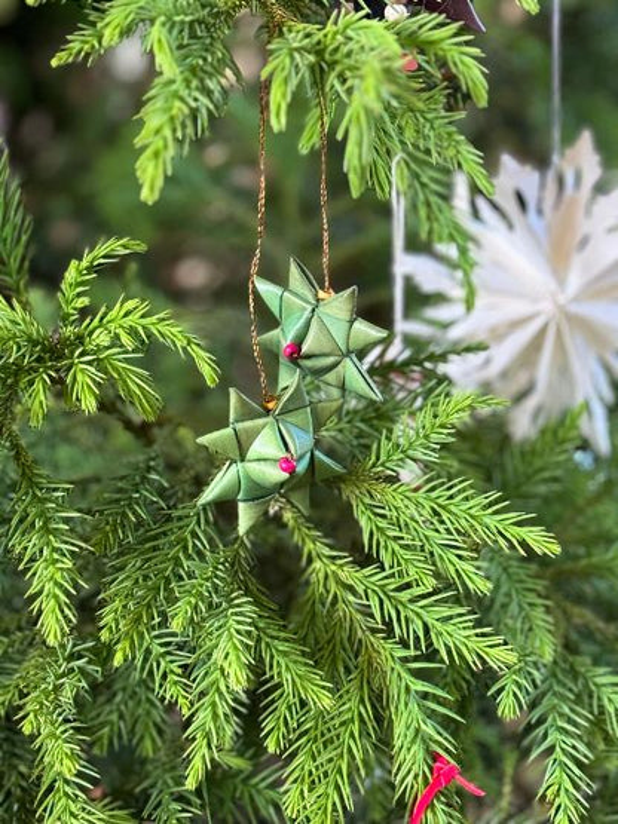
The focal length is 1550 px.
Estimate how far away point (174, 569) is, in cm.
53.8
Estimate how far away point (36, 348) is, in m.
0.525
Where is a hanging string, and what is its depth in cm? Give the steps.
Position in the image: (259, 244)
Endpoints: (262, 80), (265, 404)
Span in the image = √((265 - 262)² + (404 - 80)²) = 324 px
True span ≈ 11.5 cm
Depth = focal length · true span / span in the image = 1550 · 11.5 / 324 = 55.0 cm
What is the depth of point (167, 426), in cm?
64.3
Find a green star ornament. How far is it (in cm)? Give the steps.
Position in the image: (269, 453)
Endpoints: (213, 502), (318, 401)
Span in the image = √((318 - 213)² + (502 - 401)²) = 146 px
True span ≈ 5.0 cm
Depth = focal length · true span / span in the image = 1550 · 5.0 / 146 = 53.1 cm
